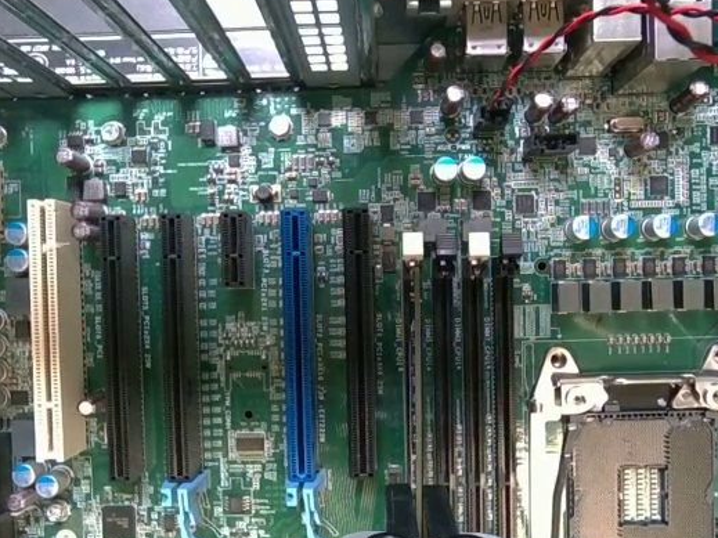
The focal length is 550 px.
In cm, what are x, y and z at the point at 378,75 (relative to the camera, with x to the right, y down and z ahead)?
(0.7, -6.7, 19.0)

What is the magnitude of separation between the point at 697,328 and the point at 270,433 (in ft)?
0.501

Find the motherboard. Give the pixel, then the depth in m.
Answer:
(345,151), 0.190 m

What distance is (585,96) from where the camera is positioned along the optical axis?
187 mm

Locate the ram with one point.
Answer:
(419, 415)

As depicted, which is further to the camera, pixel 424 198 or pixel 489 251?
pixel 424 198

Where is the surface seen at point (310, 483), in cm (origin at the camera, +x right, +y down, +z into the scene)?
(-1.6, 7.1, 17.6)

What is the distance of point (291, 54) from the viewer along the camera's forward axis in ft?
0.542

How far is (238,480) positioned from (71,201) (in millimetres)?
114

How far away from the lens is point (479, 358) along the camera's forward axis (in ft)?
0.602

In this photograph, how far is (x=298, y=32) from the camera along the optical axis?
5.96 inches

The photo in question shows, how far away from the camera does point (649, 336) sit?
183mm

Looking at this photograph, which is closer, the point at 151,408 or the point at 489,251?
the point at 489,251

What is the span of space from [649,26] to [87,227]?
0.609ft

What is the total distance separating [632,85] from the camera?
17.9 centimetres

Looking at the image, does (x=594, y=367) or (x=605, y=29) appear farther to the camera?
(x=594, y=367)

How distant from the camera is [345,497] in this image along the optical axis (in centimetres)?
18.6

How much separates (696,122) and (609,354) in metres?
0.085

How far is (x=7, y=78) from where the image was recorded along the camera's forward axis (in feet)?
0.586
